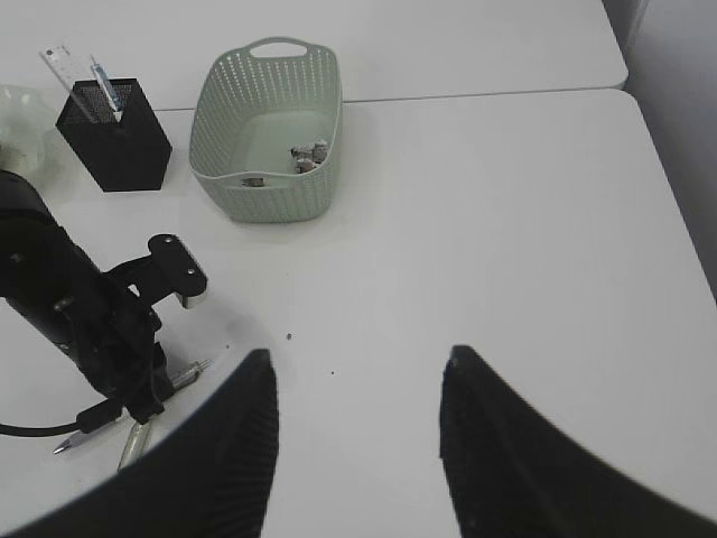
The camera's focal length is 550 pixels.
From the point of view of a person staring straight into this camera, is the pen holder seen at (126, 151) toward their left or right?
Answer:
right
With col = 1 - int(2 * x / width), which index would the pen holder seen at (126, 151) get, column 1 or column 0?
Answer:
column 1
